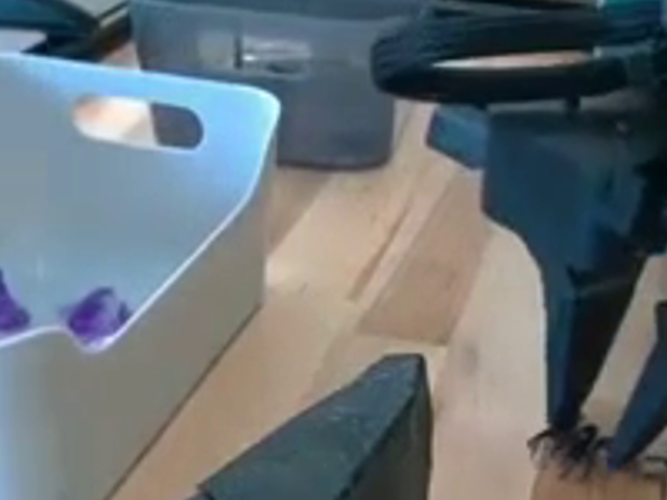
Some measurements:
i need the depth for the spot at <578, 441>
Approximately 0.370 m.

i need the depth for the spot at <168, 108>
Approximately 0.465 m.

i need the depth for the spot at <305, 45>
Approximately 0.532 m.

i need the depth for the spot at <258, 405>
Approximately 0.397 m.

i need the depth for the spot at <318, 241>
Approximately 0.503 m.

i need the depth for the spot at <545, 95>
Approximately 0.314 m.

